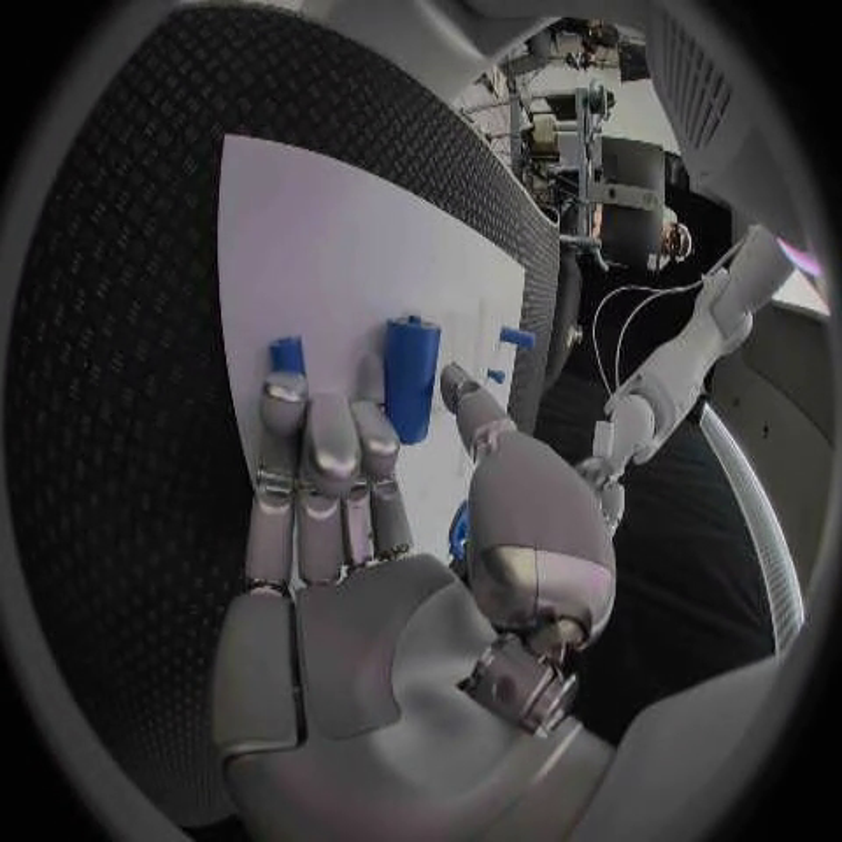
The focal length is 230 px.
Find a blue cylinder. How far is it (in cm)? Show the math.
Location: (411, 358)
Endpoints: (384, 377), (433, 381)
Size in pixels = √((433 − 384)² + (381 − 377)²) = 49 px
Real size ≈ 2.8 cm
Depth = focal length × real size / size in pixels = 230 × 2.8 / 49 = 13.1 cm
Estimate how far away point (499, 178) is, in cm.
21.3
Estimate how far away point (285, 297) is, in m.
0.092
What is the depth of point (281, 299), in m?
0.091
